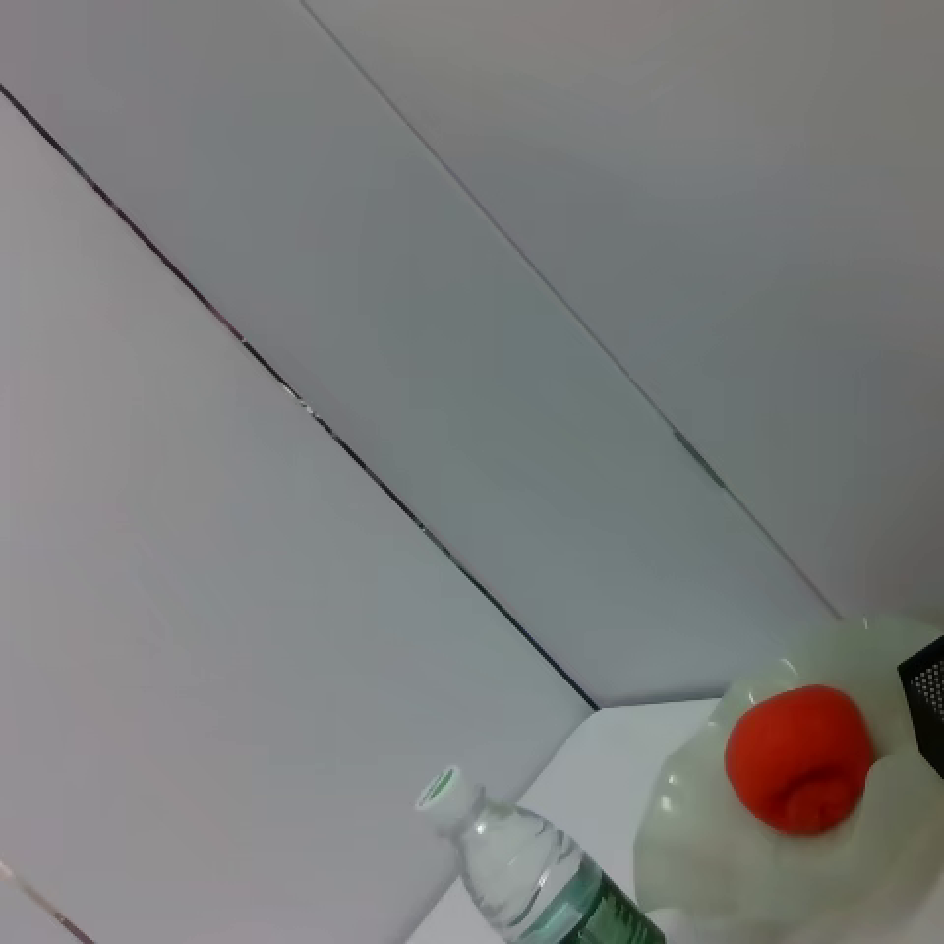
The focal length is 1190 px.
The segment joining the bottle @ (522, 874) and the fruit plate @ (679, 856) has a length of one hundred thirteen millimetres.
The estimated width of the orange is eighty-three millimetres.
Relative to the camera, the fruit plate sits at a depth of six hundred ninety-one millimetres.
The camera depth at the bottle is six hundred sixteen millimetres.
